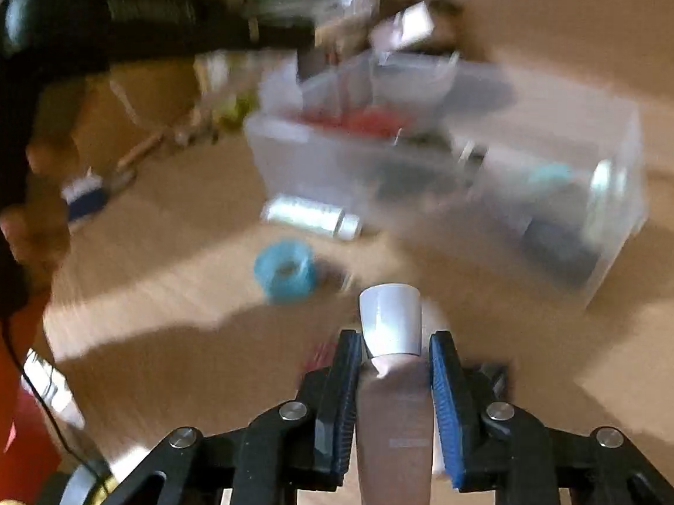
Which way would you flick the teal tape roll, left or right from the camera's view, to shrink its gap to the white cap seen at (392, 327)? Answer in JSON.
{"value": "right"}
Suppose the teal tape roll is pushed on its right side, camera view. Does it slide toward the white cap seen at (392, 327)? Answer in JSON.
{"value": "no"}
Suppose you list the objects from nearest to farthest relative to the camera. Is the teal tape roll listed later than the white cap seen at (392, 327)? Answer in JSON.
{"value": "yes"}
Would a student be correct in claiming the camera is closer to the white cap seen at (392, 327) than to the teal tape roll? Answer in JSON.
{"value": "yes"}
